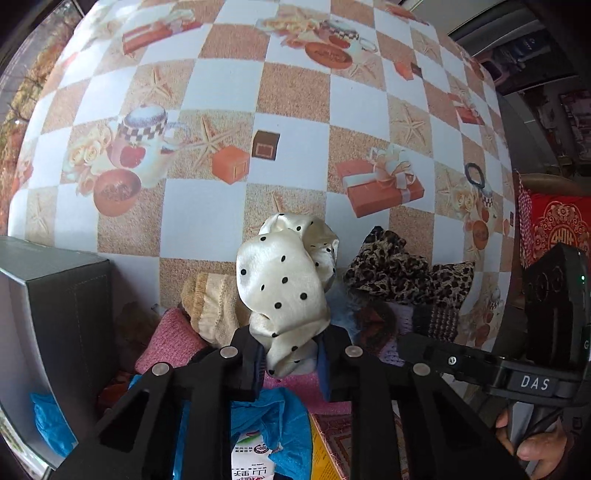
Input: Please report the distance between the lens and the surface at [136, 224]. (in cm)
Output: 15.0 centimetres
Input: Tell me how far into the scene the surface at [158, 326] sits, measured from the camera. (in cm)
Output: 13.9 centimetres
Input: how far is the surface at [364, 288] from the surface at [390, 242] in real life
(in cm)
Output: 4.0 centimetres
Input: What's the range from the camera to the surface at [111, 345]? (in cm)
Output: 14.2 centimetres
Input: distance from camera to the surface at [364, 288]? (in cm)
Output: 15.8 centimetres
Input: Which is at a greater distance from the camera, the surface at [480, 230] or the surface at [103, 253]?
Output: the surface at [480, 230]
Input: For this image, determine the depth of the surface at [390, 242]. (in cm)
Output: 16.1 centimetres
